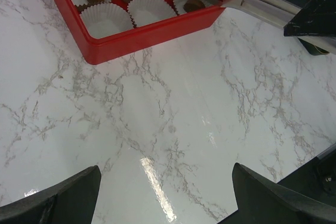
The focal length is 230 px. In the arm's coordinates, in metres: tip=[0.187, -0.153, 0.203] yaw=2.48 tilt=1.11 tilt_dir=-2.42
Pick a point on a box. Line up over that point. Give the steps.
Box: pixel (147, 36)
Where the gripper would land: (119, 180)
Offset right in the picture: about 0.026 m
Offset up in the picture: about 0.204 m
Picture right, in the arm's axes = (cos(yaw), sin(yaw)) = (cos(2.48), sin(2.48)) = (-0.789, 0.614)
Picture up, in the arm's axes = (-sin(yaw), cos(yaw)) = (-0.614, -0.789)
Move = offset right * picture right + offset up * picture up = 0.026 * (-0.789, 0.614) + 0.204 * (-0.614, -0.789) = (-0.146, -0.145) m
Goal = tip + move = (0.187, -0.153) + (-0.146, -0.145) = (0.041, -0.298) m
Length of the move = sqrt((-0.146)^2 + (-0.145)^2) = 0.206 m
Lined up already (within 0.02 m)? 0.206 >= 0.02, so no
